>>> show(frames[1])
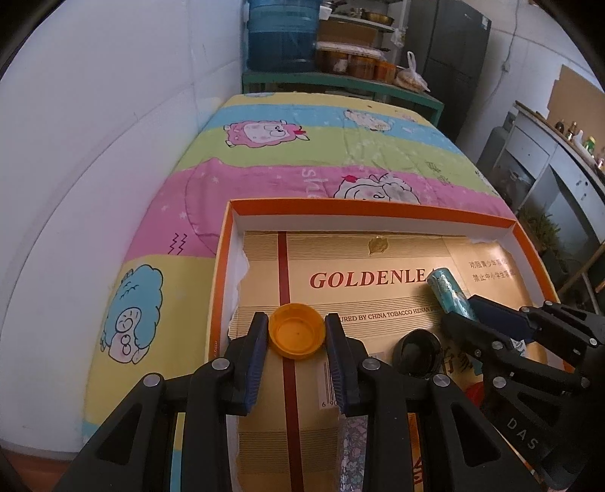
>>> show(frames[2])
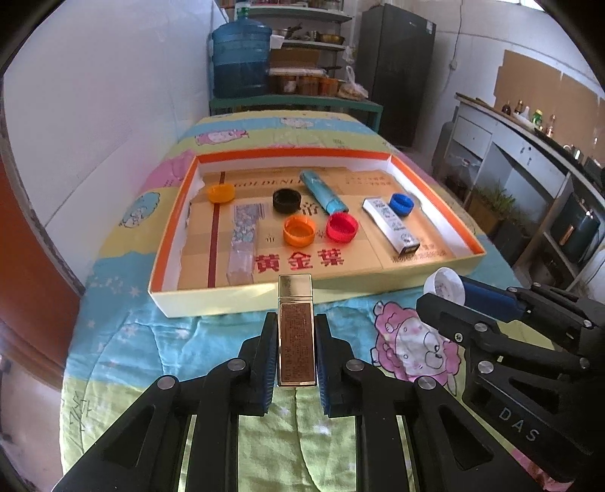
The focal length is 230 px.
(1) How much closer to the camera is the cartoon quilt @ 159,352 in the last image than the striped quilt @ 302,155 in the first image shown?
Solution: 123 mm
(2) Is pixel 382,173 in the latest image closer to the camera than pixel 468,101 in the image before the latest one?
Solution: yes
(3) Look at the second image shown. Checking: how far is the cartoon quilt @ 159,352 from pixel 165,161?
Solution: 363 mm
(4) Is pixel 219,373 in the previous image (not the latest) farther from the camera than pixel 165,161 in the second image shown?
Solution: no
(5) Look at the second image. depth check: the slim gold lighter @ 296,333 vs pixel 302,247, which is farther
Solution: pixel 302,247
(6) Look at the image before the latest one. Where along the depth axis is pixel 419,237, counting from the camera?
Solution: 187 mm
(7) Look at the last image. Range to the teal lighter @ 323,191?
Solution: 252 mm
